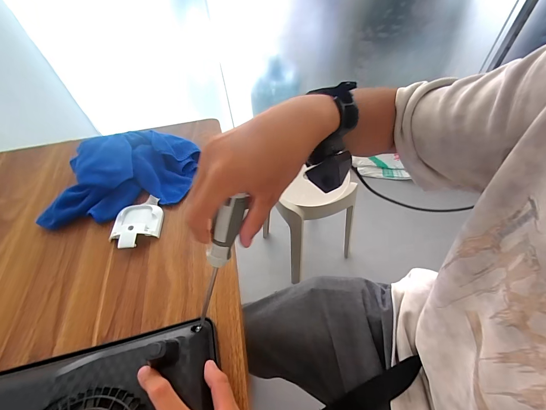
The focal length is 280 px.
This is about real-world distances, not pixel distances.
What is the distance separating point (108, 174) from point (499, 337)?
0.543 metres

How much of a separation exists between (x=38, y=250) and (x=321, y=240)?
0.928 m

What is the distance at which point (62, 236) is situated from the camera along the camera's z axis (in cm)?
42.9

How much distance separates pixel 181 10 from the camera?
117.3 cm

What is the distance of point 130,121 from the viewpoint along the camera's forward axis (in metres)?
1.750

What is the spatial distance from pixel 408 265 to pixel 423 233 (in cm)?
15.2

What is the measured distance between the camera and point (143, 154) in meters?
0.485

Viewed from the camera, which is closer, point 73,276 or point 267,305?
point 73,276

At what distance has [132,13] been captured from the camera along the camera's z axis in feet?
4.116

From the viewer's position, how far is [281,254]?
43.93 inches

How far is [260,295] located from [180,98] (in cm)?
125.4

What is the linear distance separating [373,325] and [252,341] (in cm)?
20.7

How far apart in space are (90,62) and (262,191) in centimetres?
173.3

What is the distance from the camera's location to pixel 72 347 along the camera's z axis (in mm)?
335

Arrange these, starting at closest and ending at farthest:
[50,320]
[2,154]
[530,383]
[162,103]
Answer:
[530,383] < [50,320] < [2,154] < [162,103]

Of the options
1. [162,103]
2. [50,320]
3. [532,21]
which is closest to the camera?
[50,320]

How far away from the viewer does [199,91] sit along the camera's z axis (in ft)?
5.346

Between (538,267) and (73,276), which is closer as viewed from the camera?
(538,267)

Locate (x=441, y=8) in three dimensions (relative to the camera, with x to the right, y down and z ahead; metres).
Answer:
(0.678, -0.793, 1.112)

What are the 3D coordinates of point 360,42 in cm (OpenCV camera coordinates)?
(37.6, -69.5, 118.2)

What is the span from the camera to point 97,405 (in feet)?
0.836

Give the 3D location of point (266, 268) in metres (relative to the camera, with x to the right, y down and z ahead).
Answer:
(-0.027, 0.255, 1.116)

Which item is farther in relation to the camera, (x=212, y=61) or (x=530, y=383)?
(x=212, y=61)
